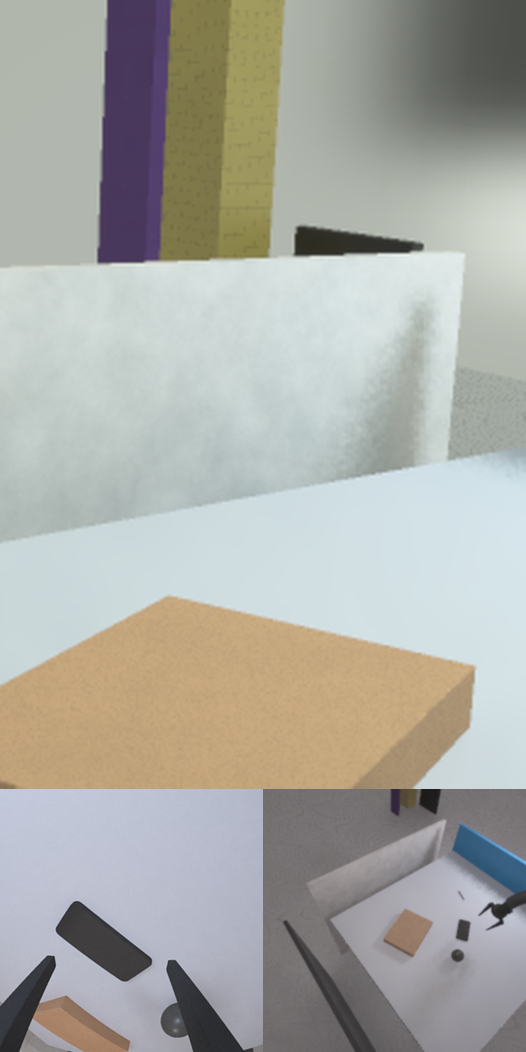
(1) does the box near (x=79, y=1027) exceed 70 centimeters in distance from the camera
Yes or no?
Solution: no
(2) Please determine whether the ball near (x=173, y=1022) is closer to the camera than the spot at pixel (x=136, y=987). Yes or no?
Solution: yes
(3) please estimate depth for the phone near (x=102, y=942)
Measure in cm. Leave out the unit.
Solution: 23.0
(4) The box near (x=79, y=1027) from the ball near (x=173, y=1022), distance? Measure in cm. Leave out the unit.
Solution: 22.9
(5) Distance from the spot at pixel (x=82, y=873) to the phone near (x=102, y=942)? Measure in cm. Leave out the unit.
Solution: 9.7
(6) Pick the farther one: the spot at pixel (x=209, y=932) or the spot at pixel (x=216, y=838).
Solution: spot at pixel (x=209, y=932)
